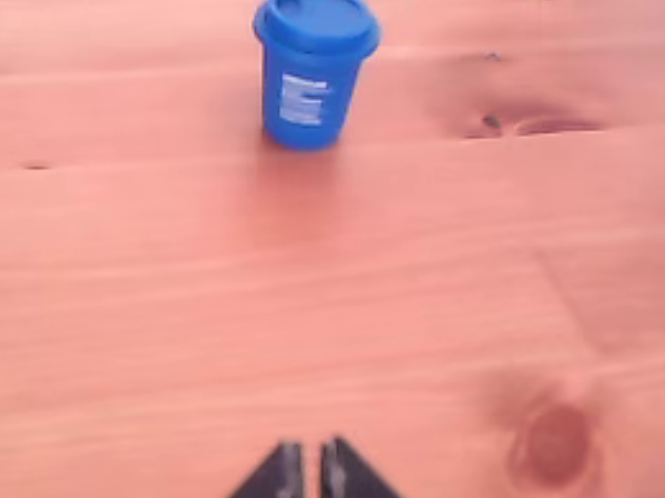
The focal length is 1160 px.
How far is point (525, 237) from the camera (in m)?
0.331
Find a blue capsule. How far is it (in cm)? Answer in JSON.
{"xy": [317, 65], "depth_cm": 32.4}
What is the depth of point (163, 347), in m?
0.285
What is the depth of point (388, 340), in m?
0.296
